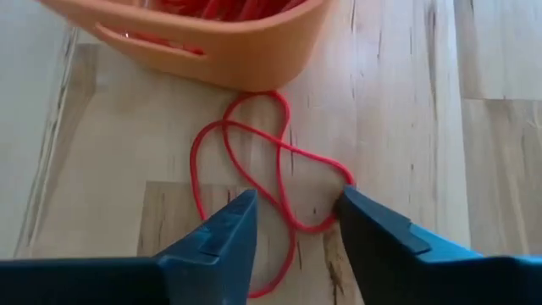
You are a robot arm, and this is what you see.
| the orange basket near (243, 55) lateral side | left |
